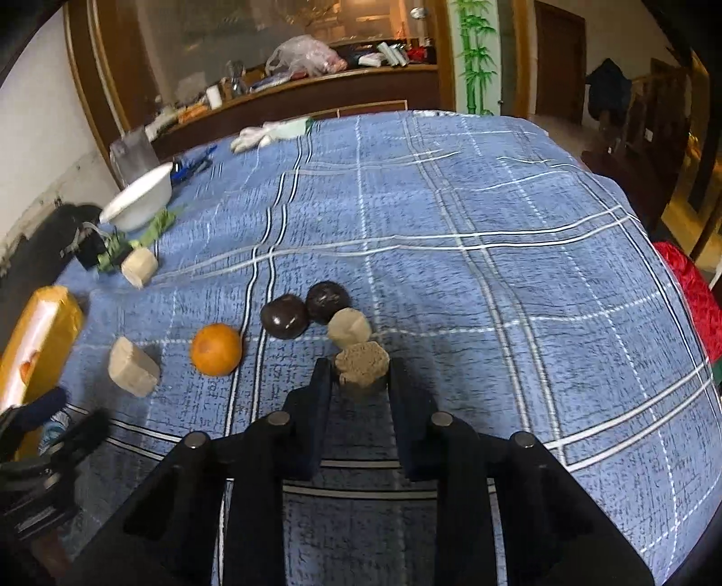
Input: Along the viewing direction, how far away is the spot at x=516, y=112 (mm)? Answer in JSON.
Output: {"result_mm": 623}
Input: Report the point-to-point distance between the spot at x=414, y=341 and the spot at x=497, y=309. [mm] Answer in JSON.
Output: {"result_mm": 54}
Input: between the spot at x=414, y=341 and the spot at x=450, y=97 which is further from camera
Answer in JSON.
Output: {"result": "spot at x=450, y=97"}
Input: camera to the spot at x=433, y=342 distance pls
[mm] Answer in JSON.
Output: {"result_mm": 143}
Input: Depth of the spot at x=526, y=441 from the viewer (mm)? Answer in JSON.
Output: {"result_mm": 60}
Input: the spot at x=336, y=505 further from lens than the spot at x=497, y=309
Answer in JSON.
Output: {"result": false}
